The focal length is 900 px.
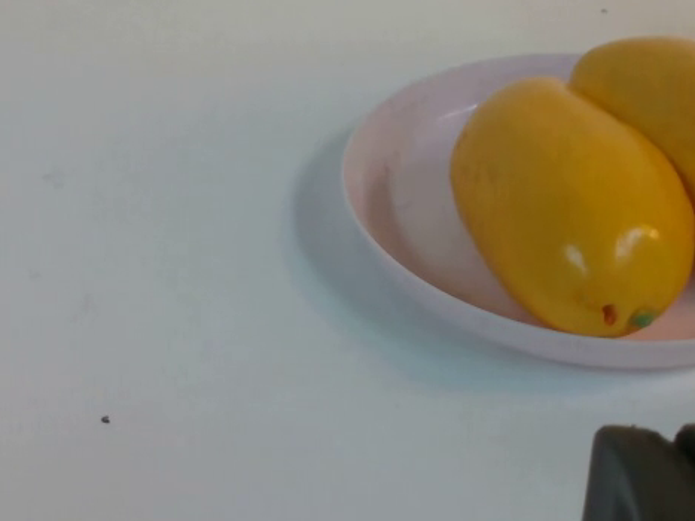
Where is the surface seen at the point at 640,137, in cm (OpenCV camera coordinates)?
(9.1, -3.8, 29.0)

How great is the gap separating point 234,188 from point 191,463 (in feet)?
0.449

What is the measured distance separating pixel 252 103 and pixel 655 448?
0.332 metres

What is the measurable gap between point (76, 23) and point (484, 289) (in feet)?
0.923

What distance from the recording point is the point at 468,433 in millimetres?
268

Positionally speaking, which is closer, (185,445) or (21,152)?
(185,445)

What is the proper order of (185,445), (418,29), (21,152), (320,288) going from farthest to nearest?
(418,29), (21,152), (320,288), (185,445)

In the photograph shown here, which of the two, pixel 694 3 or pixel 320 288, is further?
pixel 694 3

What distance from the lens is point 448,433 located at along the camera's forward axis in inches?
10.54

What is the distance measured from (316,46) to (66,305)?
206 mm

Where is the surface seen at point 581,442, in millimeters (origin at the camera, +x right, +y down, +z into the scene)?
(68, 54, 266)

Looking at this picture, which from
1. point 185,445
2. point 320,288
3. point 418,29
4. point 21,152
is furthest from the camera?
point 418,29

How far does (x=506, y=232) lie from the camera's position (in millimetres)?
281

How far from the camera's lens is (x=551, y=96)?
0.308 meters

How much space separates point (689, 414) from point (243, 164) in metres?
0.197

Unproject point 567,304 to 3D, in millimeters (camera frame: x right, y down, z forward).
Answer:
(64, 13, 267)

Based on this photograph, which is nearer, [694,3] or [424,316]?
[424,316]

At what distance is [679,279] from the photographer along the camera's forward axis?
0.873 ft

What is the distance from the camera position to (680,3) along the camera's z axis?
1.608 feet

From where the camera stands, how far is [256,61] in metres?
0.443

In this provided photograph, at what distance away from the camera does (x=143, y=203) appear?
1.166 feet

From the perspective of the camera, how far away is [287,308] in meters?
0.309

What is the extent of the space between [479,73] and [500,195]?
12.6 centimetres
